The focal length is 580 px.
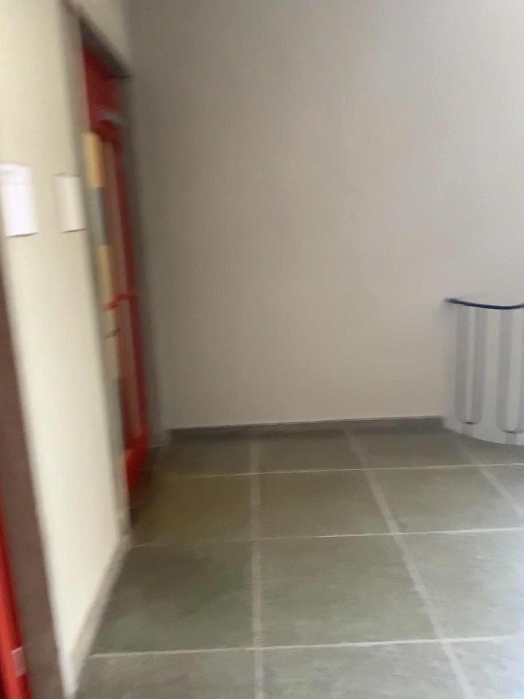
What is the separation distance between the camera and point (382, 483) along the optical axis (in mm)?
3344

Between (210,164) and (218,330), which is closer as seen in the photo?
(210,164)

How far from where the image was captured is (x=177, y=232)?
3889 mm

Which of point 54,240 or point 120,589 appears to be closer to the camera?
point 54,240

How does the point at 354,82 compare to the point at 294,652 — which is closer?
the point at 294,652

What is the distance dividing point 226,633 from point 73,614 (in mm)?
564

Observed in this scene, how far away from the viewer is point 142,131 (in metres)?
3.72

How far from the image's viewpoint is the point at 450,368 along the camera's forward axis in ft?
13.6

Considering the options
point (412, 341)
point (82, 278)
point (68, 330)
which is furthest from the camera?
point (412, 341)

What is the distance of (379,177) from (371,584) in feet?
8.42

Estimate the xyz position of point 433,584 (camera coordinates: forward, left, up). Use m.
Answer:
(2.42, -0.71, -0.99)

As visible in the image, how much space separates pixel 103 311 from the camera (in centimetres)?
286

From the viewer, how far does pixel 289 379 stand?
4.14 metres

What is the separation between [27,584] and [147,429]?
6.88ft

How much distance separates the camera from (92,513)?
2418 mm

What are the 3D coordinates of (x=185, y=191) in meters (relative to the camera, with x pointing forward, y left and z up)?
(3.83, 0.51, 1.03)

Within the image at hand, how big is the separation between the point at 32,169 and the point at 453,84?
2.88 m

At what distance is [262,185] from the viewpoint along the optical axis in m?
3.84

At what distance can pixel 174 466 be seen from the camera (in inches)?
145

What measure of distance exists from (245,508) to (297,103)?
2521 mm

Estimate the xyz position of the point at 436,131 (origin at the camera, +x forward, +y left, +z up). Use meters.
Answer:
(3.79, -1.13, 1.41)

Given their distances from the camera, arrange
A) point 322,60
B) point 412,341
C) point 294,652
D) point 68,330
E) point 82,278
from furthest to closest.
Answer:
point 412,341, point 322,60, point 82,278, point 68,330, point 294,652

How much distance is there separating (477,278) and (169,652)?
3071 mm
